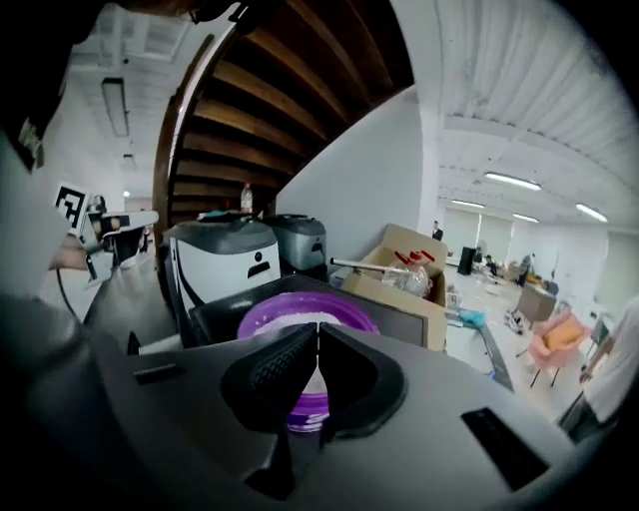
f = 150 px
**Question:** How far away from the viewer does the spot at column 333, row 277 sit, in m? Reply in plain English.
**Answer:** The spot at column 333, row 277 has a depth from the camera of 1.147 metres.

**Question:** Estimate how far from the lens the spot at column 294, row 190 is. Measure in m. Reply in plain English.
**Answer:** The distance between the lens and the spot at column 294, row 190 is 1.741 metres.

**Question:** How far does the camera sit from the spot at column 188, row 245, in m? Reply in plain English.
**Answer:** Seen from the camera, the spot at column 188, row 245 lies at a depth of 0.518 metres.

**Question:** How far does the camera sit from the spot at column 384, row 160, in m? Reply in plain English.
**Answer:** The range from the camera to the spot at column 384, row 160 is 1.186 metres.

